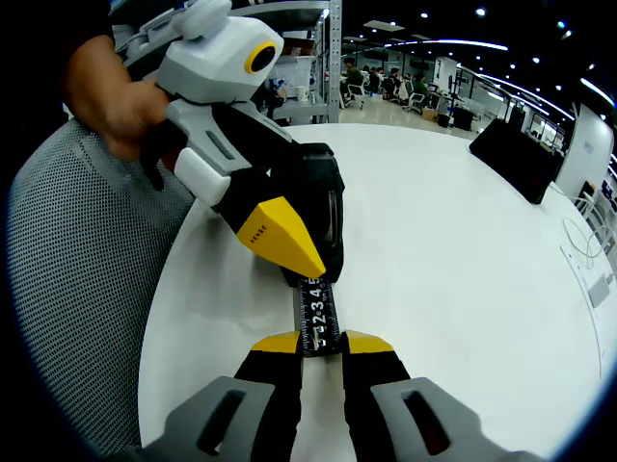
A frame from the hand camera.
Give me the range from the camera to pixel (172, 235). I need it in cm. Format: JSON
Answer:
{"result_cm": 20.6}
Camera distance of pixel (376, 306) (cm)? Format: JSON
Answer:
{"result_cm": 13.7}
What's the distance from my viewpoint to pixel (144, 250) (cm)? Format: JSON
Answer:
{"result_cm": 16.5}
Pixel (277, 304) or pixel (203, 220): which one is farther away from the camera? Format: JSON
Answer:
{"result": "pixel (203, 220)"}
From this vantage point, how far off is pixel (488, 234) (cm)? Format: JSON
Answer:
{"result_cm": 18.3}
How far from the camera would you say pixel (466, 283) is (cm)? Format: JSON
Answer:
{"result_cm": 14.3}
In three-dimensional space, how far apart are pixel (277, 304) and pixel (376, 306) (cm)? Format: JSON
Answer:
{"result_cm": 7.1}
